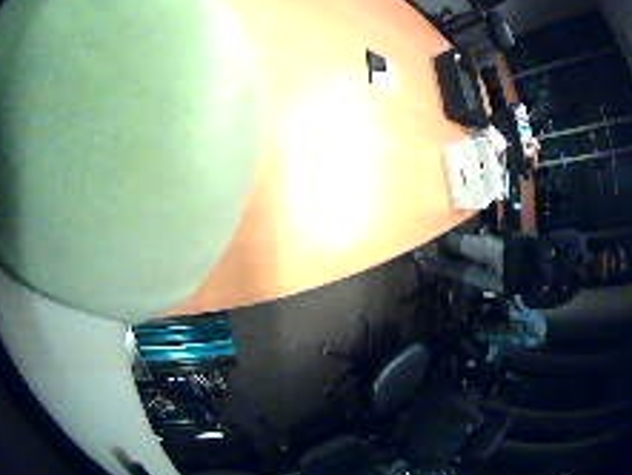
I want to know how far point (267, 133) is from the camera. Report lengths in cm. 45.2
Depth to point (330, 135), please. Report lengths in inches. 21.2
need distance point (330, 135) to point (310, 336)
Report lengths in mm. 1384
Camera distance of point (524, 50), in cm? 177.7
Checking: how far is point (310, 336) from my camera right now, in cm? 151.7
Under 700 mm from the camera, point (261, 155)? yep
